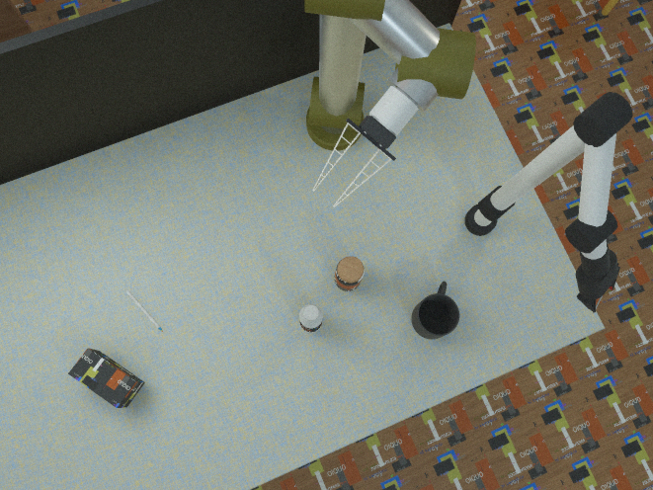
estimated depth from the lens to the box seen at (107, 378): 1.27m.
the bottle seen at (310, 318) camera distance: 1.23m.
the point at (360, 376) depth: 1.36m.
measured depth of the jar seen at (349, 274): 1.30m.
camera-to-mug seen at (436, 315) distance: 1.39m.
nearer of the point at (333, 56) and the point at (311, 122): The point at (333, 56).
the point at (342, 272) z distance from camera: 1.30m.
